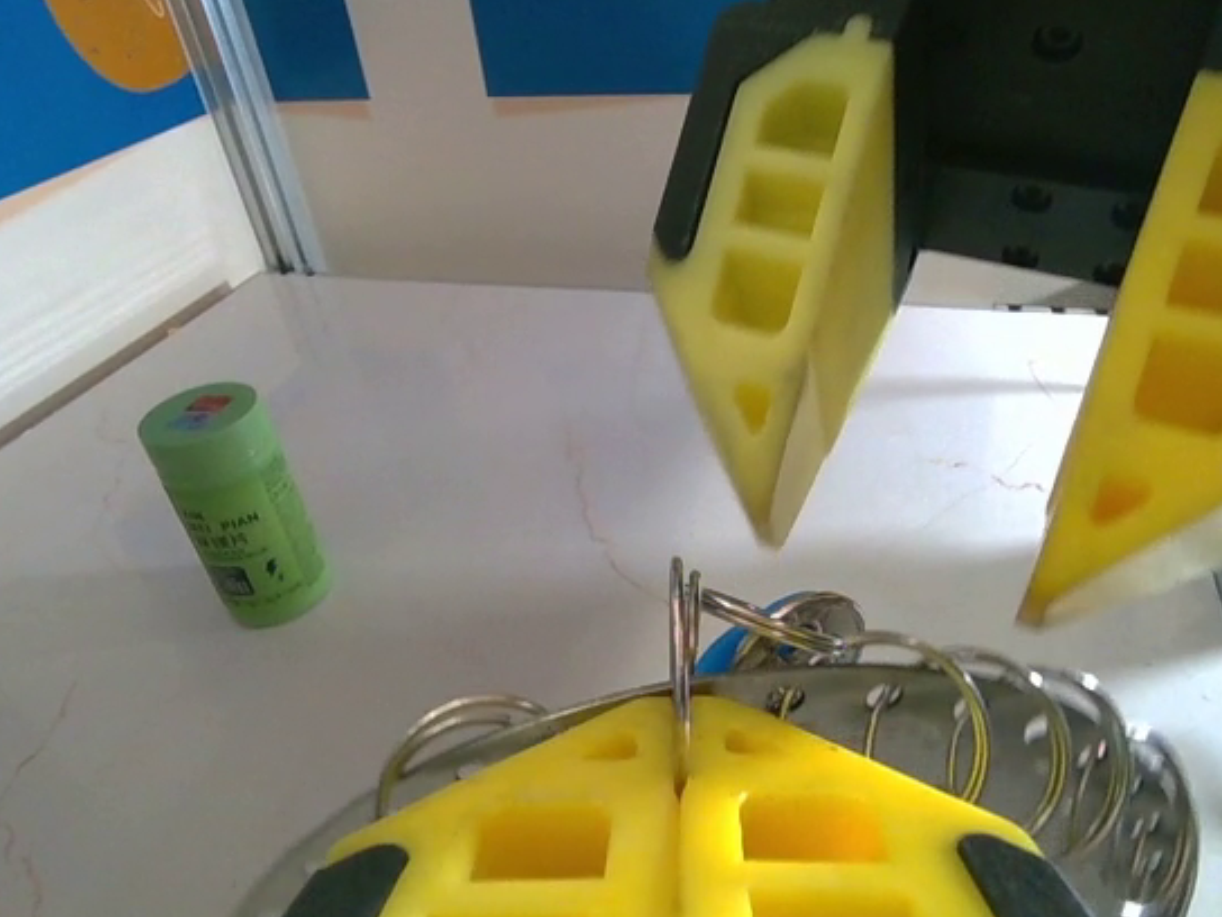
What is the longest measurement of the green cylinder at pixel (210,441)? 11.4 centimetres
